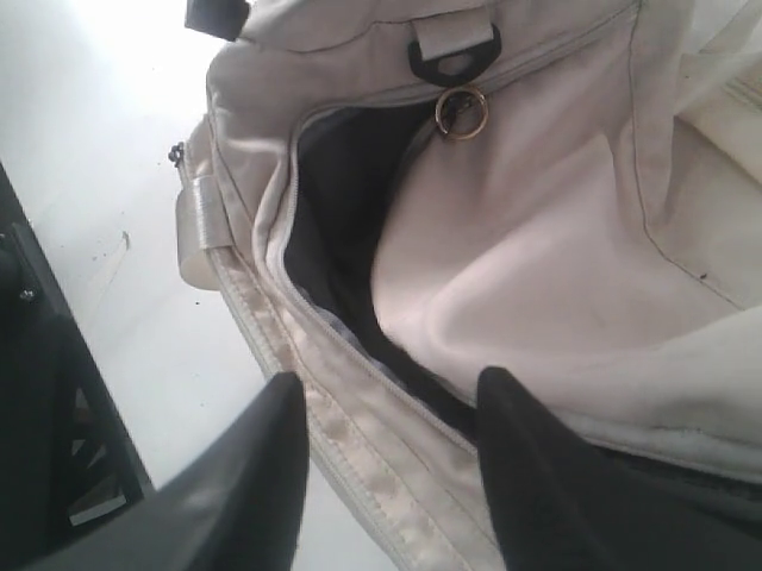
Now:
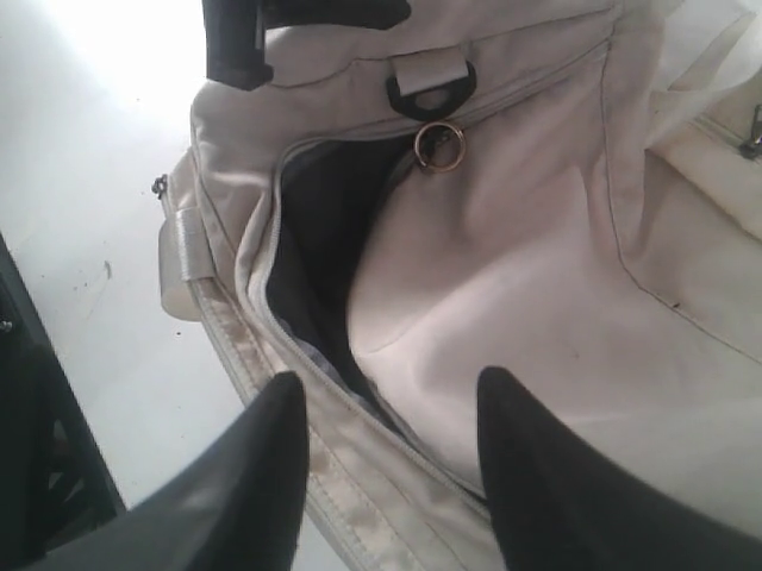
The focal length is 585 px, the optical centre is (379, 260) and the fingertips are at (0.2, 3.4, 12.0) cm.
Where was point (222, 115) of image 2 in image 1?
[237, 81]
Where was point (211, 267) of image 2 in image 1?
[228, 235]
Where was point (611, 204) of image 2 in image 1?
[637, 172]
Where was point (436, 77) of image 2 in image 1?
[460, 41]
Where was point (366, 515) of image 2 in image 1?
[385, 482]
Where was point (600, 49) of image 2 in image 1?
[630, 10]
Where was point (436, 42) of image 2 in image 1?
[459, 4]
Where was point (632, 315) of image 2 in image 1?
[657, 286]
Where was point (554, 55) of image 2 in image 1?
[582, 17]
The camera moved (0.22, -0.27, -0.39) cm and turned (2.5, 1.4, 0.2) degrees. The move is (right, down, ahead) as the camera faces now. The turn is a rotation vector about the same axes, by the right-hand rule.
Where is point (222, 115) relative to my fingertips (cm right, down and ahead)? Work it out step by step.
In image 1: (237, 81)
Lens distortion: small
Corrected for the turn = (237, 81) rotated by (-2.5, -1.4, -0.2) degrees = (223, 108)
Disparity in y = 108 - 115 = -7 px, too small to triangulate
Estimated depth ≈ 25.7 cm
Right of the camera = (x - centre x) × depth / focal length = (222 - 379) × 25.7 / 585 = -6.9 cm
Down from the camera = (y - centre y) × depth / focal length = (115 - 260) × 25.7 / 585 = -6.4 cm
From the fingertips = (right, down, depth) - fingertips = (-6.9, -6.4, 25.7) - (0.2, 3.4, 12.0) = (-7.1, -9.8, 13.7) cm
Between the fingers? no
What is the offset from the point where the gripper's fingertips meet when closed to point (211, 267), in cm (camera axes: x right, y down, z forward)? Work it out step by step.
In image 1: (228, 235)
Lens distortion: small
Corrected for the turn = (228, 235) rotated by (-2.5, -1.4, -0.2) degrees = (213, 261)
Disparity in y = 261 - 267 = -6 px, too small to triangulate
Estimated depth ≈ 27.7 cm
Right of the camera = (x - centre x) × depth / focal length = (211 - 379) × 27.7 / 585 = -8.0 cm
Down from the camera = (y - centre y) × depth / focal length = (267 - 260) × 27.7 / 585 = 0.3 cm
From the fingertips = (right, down, depth) - fingertips = (-8.0, 0.3, 27.7) - (0.2, 3.4, 12.0) = (-8.2, -3.1, 15.7) cm
Between the fingers? no
